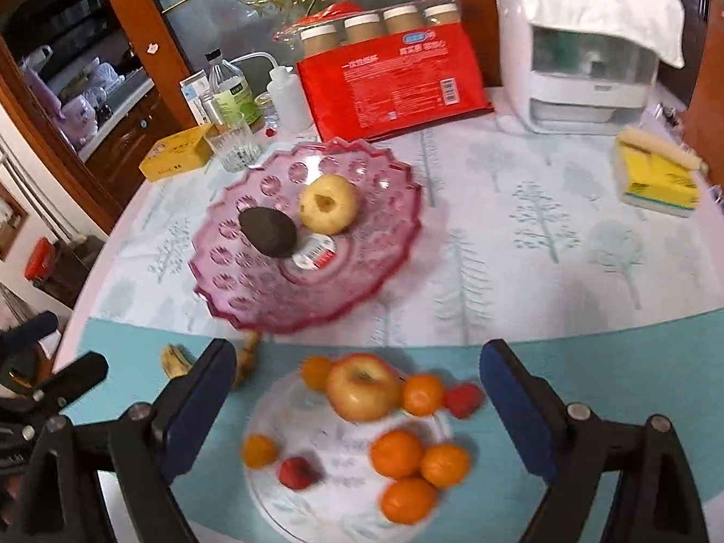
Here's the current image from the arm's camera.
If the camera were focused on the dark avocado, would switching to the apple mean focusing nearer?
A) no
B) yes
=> B)
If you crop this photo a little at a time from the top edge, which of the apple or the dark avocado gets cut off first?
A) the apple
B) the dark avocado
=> B)
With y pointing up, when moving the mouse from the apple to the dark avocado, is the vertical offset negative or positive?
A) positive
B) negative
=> A)
